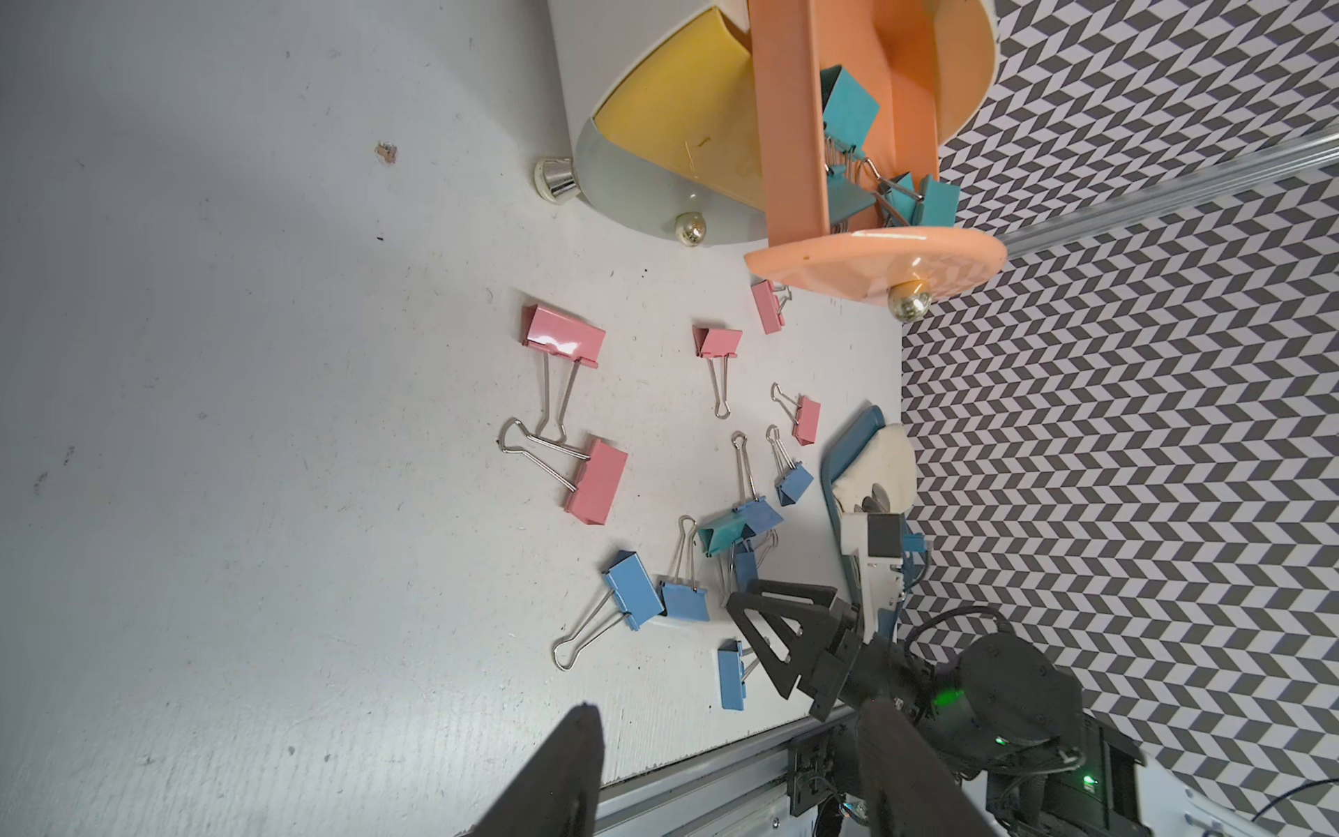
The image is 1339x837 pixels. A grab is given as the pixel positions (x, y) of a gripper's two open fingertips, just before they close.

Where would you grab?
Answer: [[713, 372], [718, 314]]

